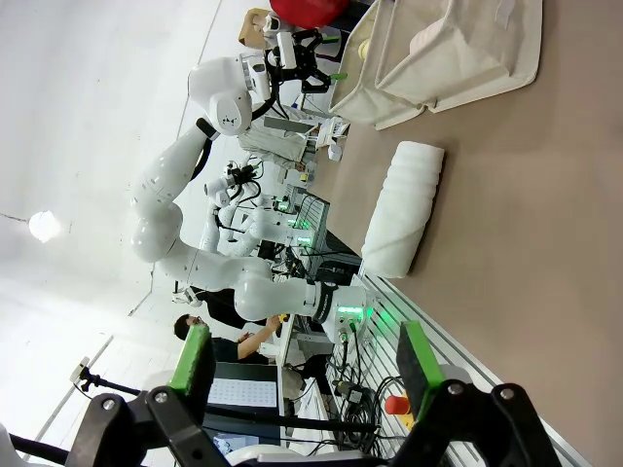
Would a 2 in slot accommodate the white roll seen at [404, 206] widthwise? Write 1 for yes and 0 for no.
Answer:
0
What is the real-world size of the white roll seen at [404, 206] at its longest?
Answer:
8.4 in
